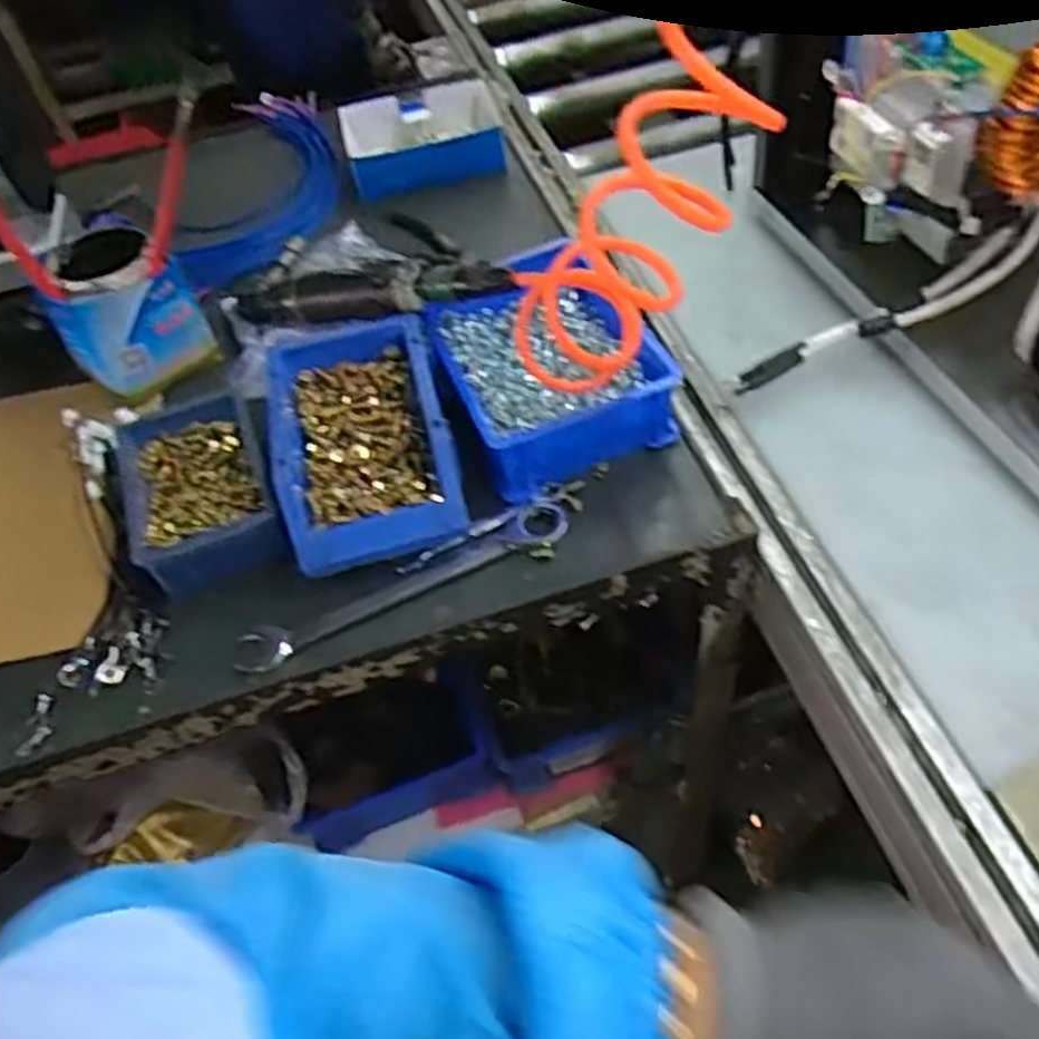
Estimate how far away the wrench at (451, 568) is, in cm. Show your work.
Opposite edges: (235, 660), (570, 511)
Physical size parallel to the image plane ≈ 24.5 cm
Size in the image = √((570 − 235)² + (660 − 511)²) = 367 px
Focal length ≈ 880 px
Depth = focal length × physical size / size in the image = 880 × 24.5 / 367 = 58.7 cm
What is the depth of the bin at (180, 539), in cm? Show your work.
Opposite edges: (162, 411), (210, 584)
Physical size parallel to the image plane ≈ 12.8 cm
Size in the image = √((210 − 162)² + (584 − 411)²) = 180 px
Depth = focal length × physical size / size in the image = 880 × 12.8 / 180 = 62.6 cm
